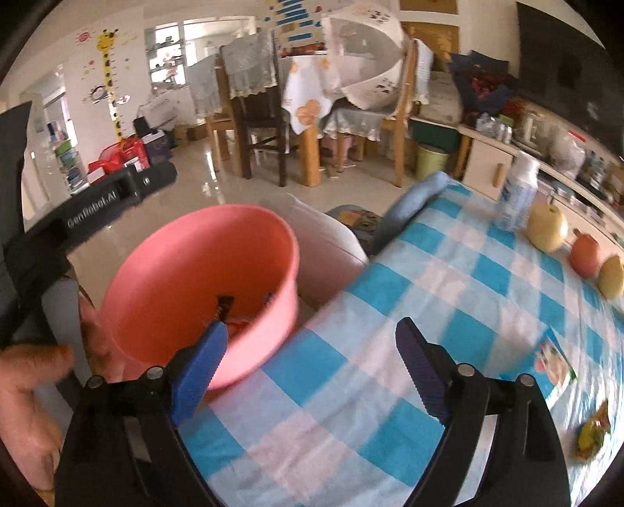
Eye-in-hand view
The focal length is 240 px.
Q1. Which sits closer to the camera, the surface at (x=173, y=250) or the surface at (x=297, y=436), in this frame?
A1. Going with the surface at (x=297, y=436).

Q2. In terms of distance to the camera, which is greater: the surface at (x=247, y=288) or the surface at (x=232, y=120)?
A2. The farther one is the surface at (x=232, y=120).

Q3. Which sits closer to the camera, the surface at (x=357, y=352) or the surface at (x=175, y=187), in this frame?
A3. The surface at (x=357, y=352), I think.

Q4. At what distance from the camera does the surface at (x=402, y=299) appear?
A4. It's 22.9 cm away.

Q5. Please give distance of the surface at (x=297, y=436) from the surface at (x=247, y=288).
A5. Approximately 23.6 cm.

